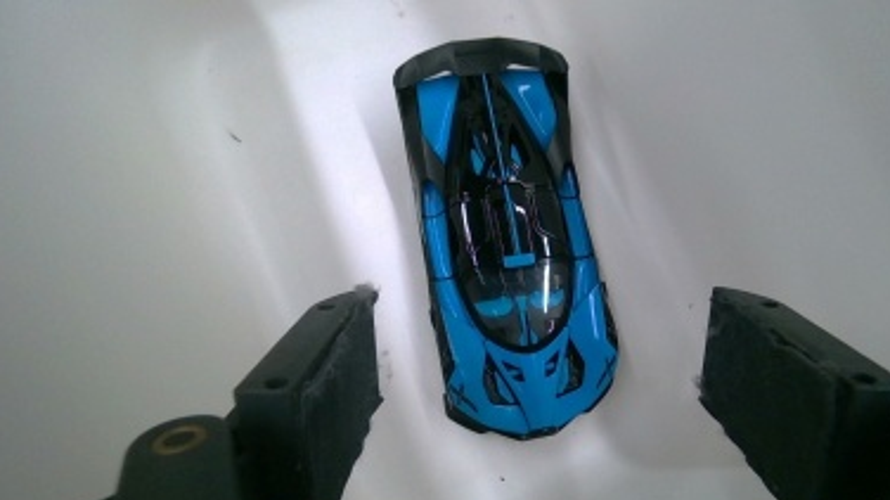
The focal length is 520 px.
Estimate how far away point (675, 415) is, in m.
0.222
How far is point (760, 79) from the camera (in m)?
0.256
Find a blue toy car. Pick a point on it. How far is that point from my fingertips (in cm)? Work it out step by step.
Where the fingertips would meet: at (536, 314), depth ≈ 11.2 cm
Blue toy car: at (519, 309), depth ≈ 18.9 cm
Forward = object depth − fingertip depth = 18.9 − 11.2 = 7.7 cm
Right of the fingertips ≈ 0.0 cm
Down from the fingertips ≈ 0.3 cm
Total distance = √(forward² + right² + down²) = √(7.7² + 0.0² + 0.3²) = 7.7 cm
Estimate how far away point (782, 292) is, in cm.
23.8
